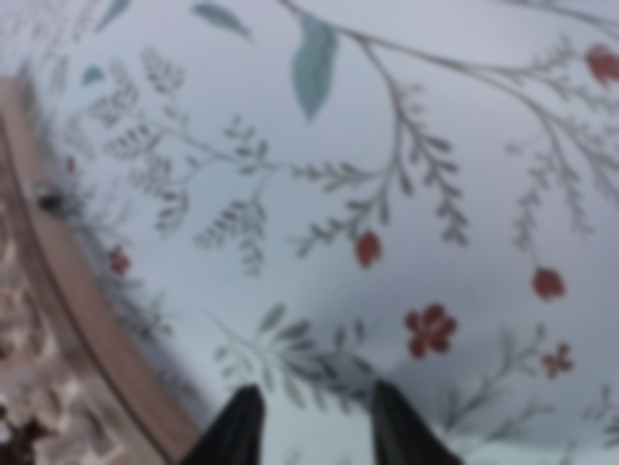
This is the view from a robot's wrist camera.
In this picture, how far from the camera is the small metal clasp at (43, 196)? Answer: 0.131 metres.
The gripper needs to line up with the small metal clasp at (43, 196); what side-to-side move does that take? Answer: Left 0.139 metres.
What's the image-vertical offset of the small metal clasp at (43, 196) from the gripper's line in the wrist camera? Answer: Up 0.047 metres.
